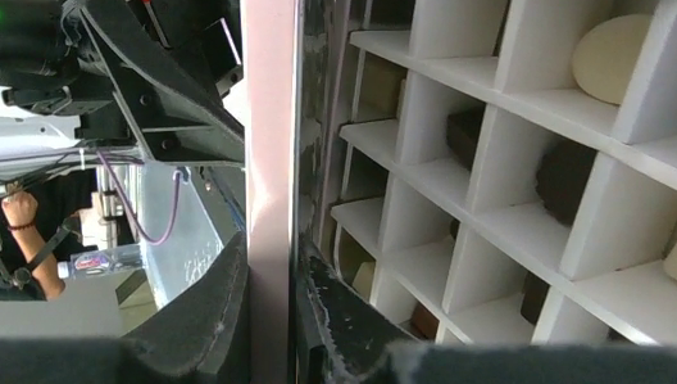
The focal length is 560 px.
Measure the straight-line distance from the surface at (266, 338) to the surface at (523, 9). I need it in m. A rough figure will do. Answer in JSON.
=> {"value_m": 0.13}
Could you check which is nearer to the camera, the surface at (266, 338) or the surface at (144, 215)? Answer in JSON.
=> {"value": "surface at (266, 338)"}
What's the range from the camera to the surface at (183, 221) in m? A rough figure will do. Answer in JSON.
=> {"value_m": 0.79}
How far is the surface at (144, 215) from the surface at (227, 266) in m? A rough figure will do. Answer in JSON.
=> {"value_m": 1.07}
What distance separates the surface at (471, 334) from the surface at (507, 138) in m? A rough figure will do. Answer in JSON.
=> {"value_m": 0.07}
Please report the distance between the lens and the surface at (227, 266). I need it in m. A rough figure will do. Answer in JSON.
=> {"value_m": 0.11}
